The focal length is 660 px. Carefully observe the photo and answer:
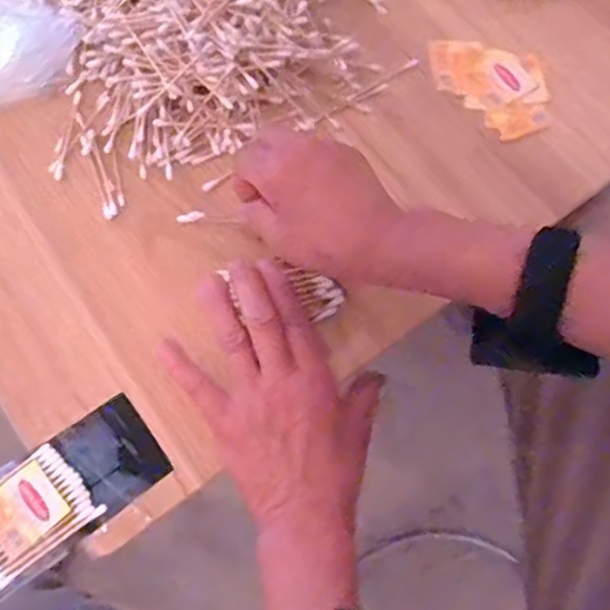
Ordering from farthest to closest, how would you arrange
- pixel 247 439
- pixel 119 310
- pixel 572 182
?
1. pixel 572 182
2. pixel 119 310
3. pixel 247 439

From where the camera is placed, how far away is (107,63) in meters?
0.470

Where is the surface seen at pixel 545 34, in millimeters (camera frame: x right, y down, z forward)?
(190, -215, 526)

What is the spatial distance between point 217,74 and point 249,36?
34 mm

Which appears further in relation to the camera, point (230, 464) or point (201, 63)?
point (201, 63)

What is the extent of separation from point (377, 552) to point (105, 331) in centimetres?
60.8

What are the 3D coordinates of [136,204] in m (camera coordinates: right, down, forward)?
(-0.119, -0.071, 0.454)

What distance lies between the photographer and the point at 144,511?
0.402 metres

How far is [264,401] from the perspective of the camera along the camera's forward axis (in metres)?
0.399

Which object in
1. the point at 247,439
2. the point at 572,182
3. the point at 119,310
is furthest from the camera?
the point at 572,182

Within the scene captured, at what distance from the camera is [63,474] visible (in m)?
0.397

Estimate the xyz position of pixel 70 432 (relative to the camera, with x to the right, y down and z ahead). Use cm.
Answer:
(-14.7, 8.0, 40.7)

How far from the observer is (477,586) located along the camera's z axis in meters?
0.885

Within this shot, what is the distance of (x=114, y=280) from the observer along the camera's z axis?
0.438 m

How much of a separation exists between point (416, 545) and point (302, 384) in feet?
1.912

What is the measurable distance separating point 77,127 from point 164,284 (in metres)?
0.138

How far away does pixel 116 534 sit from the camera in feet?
1.294

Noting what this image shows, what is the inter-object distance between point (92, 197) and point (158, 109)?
0.080 metres

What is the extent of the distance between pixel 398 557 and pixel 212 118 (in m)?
0.663

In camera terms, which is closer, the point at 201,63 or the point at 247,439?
the point at 247,439

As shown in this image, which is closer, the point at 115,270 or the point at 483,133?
the point at 115,270

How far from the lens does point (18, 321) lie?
0.420 metres

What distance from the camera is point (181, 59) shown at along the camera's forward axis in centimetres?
44.9
